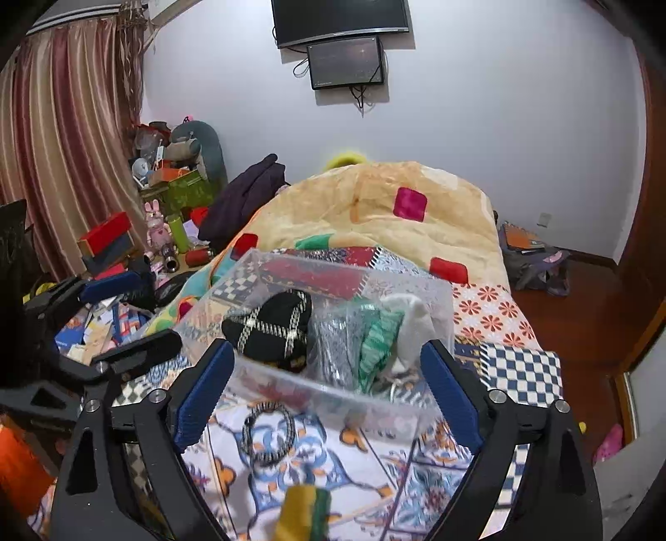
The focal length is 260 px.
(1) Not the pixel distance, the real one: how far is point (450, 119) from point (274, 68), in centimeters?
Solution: 104.7 centimeters
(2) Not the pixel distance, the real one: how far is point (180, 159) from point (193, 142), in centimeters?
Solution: 16.1 centimeters
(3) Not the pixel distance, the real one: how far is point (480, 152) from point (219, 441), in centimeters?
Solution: 156.7 centimeters
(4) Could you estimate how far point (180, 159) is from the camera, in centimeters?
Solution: Roughly 146.7 centimeters.
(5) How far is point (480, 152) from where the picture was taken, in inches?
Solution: Roughly 43.6 inches.
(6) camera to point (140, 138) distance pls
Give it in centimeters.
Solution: Depth: 141.0 centimeters.
